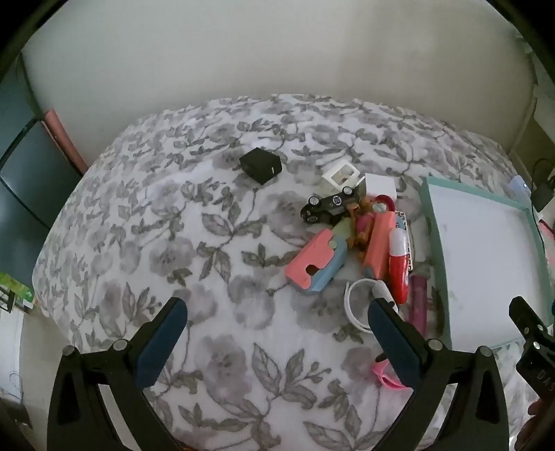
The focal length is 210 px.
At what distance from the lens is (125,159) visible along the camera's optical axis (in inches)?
16.91

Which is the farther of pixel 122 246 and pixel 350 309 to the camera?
pixel 122 246

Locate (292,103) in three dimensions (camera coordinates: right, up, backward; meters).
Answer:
(0.036, 0.313, -0.424)

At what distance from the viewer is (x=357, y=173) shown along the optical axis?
261mm

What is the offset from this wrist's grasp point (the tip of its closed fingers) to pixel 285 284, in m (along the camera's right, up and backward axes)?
(0.009, -0.014, -0.091)

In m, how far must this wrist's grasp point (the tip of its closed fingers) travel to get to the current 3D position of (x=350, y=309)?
0.093

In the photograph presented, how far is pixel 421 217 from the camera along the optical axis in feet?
0.785

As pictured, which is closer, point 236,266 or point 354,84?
point 236,266

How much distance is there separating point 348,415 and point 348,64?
2.136ft

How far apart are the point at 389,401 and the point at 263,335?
0.150 meters

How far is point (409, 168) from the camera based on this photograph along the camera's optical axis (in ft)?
0.925

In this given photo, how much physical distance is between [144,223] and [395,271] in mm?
351

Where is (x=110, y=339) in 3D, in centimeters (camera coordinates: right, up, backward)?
(-23.0, -14.0, -20.3)

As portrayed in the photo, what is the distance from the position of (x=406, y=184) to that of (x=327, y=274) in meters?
0.196

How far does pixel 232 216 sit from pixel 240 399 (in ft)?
0.719

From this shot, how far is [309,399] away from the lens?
0.519ft

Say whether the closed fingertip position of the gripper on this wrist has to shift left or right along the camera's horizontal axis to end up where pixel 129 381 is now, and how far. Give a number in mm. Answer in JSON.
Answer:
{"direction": "left", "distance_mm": 47}

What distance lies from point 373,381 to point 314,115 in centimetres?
45.7

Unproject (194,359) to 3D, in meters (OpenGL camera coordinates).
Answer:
(-0.087, -0.129, -0.189)

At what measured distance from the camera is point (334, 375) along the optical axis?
0.168 metres

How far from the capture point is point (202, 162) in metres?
0.329

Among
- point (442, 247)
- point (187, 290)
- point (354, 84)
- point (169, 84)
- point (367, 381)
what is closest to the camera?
point (367, 381)

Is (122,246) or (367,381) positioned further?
(122,246)

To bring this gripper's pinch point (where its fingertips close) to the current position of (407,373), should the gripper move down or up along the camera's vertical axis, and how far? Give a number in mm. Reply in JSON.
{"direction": "down", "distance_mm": 18}

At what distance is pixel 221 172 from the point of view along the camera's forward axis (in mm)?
320

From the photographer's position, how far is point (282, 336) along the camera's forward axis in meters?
0.195

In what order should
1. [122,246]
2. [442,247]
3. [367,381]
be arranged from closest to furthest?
[367,381] → [442,247] → [122,246]
